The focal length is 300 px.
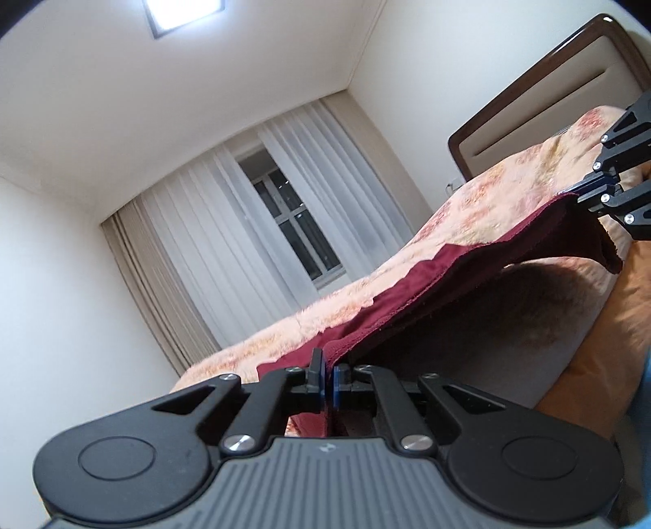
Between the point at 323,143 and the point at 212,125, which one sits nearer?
the point at 212,125

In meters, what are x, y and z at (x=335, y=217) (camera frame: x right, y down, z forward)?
(0.070, -0.667, 3.050)

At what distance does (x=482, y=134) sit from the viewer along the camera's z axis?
5.660ft

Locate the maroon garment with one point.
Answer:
[411,285]

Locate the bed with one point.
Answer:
(480, 208)

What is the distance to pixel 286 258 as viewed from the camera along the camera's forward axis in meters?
2.952

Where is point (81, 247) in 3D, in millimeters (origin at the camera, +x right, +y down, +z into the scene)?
(-2130, -303, 1944)

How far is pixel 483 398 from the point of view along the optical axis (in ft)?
0.246

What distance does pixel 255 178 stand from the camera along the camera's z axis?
3.585 m

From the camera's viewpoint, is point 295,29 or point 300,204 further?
point 300,204

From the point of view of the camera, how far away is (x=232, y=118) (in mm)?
2647

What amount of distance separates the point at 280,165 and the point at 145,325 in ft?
6.996

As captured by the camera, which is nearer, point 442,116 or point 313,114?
point 442,116

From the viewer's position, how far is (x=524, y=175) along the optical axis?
2.662 ft

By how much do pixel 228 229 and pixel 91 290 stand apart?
1.463 metres

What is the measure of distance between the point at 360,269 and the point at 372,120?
67.82 inches

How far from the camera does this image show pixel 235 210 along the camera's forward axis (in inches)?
113.75

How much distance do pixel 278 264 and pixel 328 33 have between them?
92.41 inches

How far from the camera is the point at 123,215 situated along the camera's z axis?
103.00 inches
